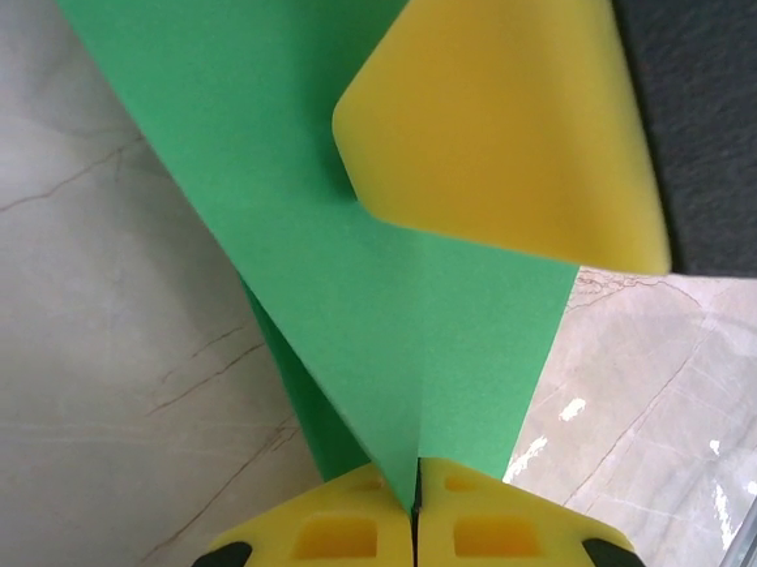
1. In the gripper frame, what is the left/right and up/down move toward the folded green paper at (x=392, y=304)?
0.004 metres to the left / 0.033 metres up.
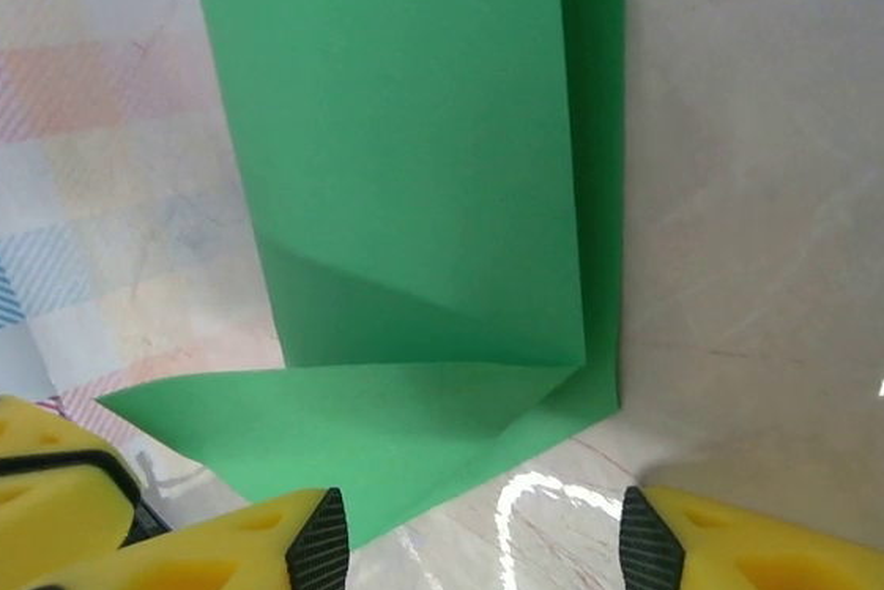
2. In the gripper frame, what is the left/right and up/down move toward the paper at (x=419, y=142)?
0.010 metres to the left / 0.050 metres up.
